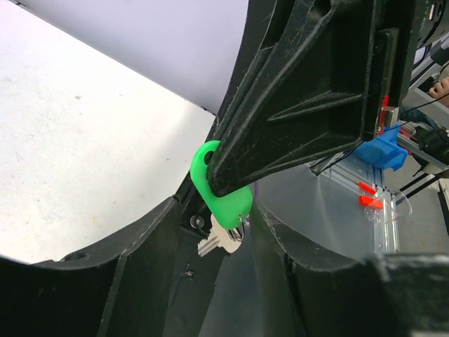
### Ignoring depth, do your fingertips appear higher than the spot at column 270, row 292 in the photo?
Yes.

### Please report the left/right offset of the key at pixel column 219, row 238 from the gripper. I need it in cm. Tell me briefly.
0.3 centimetres to the right or so.

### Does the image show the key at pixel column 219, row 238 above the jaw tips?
No.

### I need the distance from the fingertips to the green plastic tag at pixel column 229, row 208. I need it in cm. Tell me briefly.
2.4 centimetres, roughly.

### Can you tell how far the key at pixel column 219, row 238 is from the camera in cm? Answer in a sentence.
The key at pixel column 219, row 238 sits about 13.6 centimetres away.

